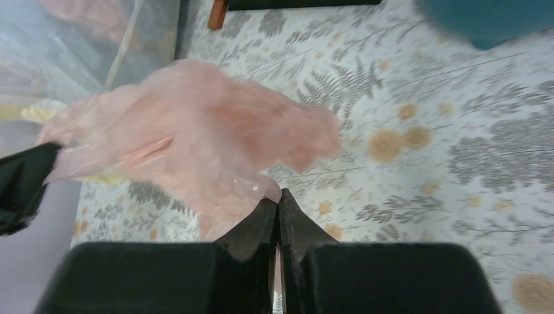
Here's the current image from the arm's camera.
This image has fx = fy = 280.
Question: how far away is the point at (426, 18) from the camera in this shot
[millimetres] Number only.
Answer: 392

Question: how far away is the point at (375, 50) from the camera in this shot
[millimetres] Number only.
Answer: 418

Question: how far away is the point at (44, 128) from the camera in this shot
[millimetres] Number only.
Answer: 302

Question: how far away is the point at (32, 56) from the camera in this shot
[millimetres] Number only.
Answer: 405

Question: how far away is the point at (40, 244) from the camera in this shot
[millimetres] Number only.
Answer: 666

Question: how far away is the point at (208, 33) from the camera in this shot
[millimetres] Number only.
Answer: 602

